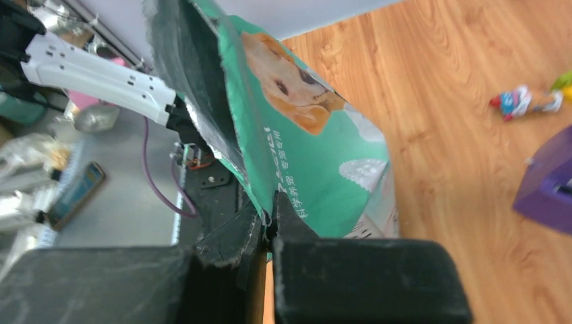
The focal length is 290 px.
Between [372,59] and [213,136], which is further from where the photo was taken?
[372,59]

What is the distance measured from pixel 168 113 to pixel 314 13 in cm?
43.2

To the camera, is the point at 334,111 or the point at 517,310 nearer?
the point at 334,111

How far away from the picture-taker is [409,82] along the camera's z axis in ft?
1.67

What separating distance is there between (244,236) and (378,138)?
0.19 m

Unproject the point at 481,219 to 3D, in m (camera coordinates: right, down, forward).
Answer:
(0.264, 0.078, 0.382)

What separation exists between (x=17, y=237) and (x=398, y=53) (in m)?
0.95

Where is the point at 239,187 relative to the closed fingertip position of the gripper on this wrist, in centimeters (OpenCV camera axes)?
(-7.7, 3.4, 39.7)

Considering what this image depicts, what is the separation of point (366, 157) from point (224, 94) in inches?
5.26

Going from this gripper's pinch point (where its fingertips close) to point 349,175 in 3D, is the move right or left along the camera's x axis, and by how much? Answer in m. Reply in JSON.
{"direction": "right", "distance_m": 0.053}

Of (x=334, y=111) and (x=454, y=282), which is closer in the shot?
(x=454, y=282)

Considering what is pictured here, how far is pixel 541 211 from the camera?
339 mm

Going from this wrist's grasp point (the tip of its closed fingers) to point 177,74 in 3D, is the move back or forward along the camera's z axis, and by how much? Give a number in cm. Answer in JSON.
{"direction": "back", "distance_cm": 3.0}

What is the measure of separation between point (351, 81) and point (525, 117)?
0.904 ft

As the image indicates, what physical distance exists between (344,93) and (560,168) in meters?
0.33

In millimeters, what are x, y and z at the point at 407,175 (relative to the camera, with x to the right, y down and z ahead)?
(190, 24, 440)

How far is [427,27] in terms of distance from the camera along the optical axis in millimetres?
545

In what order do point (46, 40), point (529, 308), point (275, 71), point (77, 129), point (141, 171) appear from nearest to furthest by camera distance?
1. point (275, 71)
2. point (529, 308)
3. point (46, 40)
4. point (141, 171)
5. point (77, 129)

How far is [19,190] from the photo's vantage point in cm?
72.9

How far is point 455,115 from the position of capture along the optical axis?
454mm

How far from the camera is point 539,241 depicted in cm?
35.0

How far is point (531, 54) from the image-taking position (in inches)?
17.85

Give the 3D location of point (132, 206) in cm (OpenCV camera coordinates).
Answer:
(-31.7, 9.7, 60.7)

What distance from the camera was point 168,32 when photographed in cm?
11.5

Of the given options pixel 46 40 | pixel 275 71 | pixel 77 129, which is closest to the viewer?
pixel 275 71

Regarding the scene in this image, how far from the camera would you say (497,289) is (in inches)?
13.56

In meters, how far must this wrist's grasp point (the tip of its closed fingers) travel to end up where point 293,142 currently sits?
0.05
